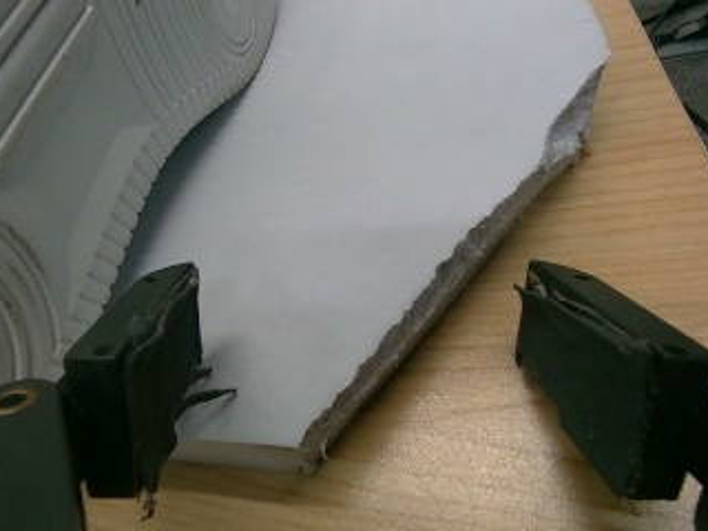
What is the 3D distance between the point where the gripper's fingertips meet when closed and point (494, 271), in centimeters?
3.8

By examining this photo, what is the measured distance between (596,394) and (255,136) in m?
0.127

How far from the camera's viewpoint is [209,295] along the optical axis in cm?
12.1

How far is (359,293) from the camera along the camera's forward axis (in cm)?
10.9

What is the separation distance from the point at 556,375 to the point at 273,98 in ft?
0.441

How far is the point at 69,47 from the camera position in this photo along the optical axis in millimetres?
102

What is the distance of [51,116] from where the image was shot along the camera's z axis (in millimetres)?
99

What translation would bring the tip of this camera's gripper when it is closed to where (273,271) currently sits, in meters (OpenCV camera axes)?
(-0.021, -0.005, 0.007)

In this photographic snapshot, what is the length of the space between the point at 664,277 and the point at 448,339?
5.0cm

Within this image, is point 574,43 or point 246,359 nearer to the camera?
point 246,359

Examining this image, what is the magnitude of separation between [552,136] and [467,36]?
58 millimetres

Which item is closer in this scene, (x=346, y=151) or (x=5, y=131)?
(x=5, y=131)

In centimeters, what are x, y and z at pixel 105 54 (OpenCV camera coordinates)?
(-6.1, -5.2, 11.3)

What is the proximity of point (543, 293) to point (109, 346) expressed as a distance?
7.0 cm

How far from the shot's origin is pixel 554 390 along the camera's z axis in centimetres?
8.0

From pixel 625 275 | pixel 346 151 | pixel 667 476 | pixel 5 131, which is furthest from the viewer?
pixel 346 151

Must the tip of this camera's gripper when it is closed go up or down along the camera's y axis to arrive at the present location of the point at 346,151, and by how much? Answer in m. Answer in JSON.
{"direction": "up", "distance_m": 0.040}

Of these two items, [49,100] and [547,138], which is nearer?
[49,100]

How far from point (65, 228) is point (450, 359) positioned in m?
0.093

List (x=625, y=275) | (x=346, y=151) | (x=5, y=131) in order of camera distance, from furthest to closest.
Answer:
1. (x=346, y=151)
2. (x=625, y=275)
3. (x=5, y=131)

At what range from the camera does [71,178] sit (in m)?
0.105

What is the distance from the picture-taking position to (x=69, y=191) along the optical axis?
0.104m

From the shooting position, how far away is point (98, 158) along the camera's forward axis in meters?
0.112

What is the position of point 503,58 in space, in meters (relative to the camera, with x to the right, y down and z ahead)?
(0.045, -0.062, 0.148)

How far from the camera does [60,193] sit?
101mm

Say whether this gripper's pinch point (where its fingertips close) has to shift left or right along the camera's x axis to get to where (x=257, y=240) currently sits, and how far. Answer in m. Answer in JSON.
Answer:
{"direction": "left", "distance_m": 0.026}

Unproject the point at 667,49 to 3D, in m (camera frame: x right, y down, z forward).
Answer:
(0.701, -0.486, 1.131)
